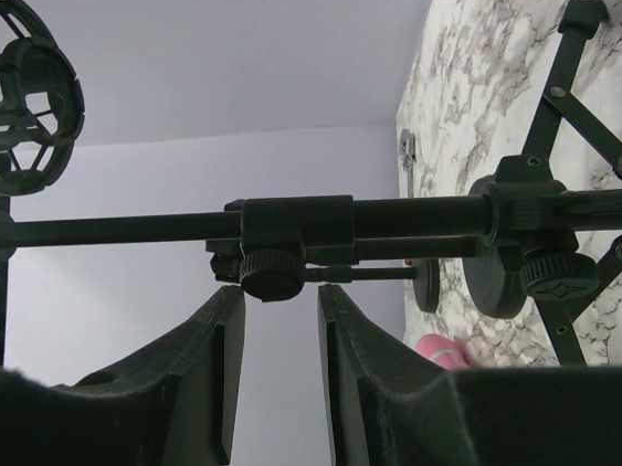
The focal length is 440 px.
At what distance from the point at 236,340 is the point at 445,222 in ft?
0.266

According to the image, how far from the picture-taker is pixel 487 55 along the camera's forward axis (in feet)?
1.165

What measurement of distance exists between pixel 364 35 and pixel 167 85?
0.364m

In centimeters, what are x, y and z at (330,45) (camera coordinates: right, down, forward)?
(3.0, -28.9, 66.9)

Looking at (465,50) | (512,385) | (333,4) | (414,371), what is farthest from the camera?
(333,4)

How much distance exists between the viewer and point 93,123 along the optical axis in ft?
3.026

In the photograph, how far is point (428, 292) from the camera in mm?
561

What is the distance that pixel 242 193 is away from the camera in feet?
3.222

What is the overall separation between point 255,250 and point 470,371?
0.384ft

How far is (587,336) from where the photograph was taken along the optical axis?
0.220m

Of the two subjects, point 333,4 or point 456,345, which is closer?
point 456,345

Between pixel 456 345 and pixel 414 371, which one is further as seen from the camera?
pixel 456 345

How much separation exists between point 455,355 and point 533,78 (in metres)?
0.258

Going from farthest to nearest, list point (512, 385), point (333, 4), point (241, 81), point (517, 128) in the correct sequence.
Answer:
point (241, 81) > point (333, 4) > point (517, 128) > point (512, 385)

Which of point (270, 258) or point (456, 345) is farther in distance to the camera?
point (456, 345)

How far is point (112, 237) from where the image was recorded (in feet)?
0.524

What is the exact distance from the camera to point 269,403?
36.01 inches

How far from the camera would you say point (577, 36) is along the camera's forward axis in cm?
19.4

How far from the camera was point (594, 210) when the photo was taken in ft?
0.456

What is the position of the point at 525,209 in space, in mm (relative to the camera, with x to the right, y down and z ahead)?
(70, -8, 143)

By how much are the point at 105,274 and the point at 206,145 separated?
1.227 feet

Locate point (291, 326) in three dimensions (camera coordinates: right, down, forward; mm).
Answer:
(-43, 201, 933)

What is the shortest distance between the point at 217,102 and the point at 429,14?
0.439 m
